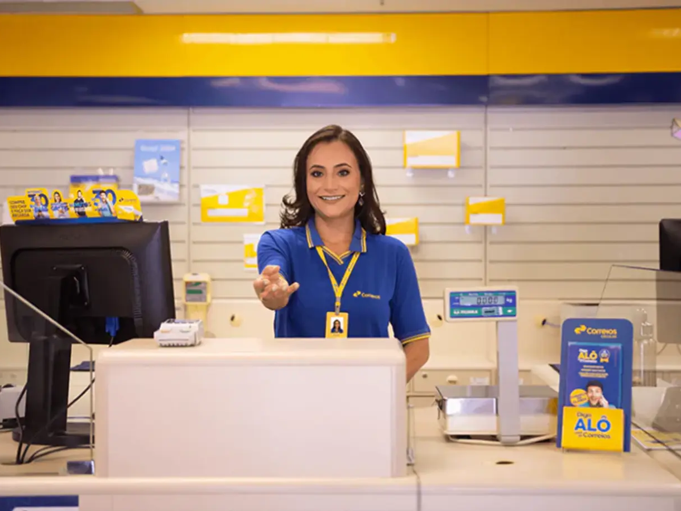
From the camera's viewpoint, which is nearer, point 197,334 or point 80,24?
point 197,334

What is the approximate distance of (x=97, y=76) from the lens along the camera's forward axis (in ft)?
14.7

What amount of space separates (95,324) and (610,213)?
3619 millimetres

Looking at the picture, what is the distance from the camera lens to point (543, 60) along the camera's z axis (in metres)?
4.44

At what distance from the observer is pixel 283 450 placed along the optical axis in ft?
4.91

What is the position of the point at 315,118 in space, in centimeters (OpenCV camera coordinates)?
(-17, -94, 461)

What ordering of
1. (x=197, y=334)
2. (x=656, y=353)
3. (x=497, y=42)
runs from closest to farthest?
(x=197, y=334) < (x=656, y=353) < (x=497, y=42)

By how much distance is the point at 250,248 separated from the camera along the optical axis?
4.57 metres

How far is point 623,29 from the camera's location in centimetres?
440

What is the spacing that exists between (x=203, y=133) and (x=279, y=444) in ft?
11.3

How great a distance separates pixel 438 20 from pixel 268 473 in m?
3.68

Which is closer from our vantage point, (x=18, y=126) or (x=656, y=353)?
(x=656, y=353)

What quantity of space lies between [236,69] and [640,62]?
105 inches

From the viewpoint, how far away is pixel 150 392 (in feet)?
4.91

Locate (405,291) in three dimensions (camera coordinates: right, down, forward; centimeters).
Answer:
(23, 13, 239)

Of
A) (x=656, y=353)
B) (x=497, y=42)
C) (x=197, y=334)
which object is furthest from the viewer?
(x=497, y=42)

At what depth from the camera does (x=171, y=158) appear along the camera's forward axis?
14.9 ft

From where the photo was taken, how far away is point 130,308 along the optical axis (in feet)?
6.60

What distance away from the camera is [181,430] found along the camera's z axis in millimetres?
1496

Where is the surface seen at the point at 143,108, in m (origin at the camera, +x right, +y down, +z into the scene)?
(-1.34, -1.01, 4.56)

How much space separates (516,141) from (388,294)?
8.57ft

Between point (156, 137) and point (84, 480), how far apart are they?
11.2 ft

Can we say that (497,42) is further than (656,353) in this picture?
Yes
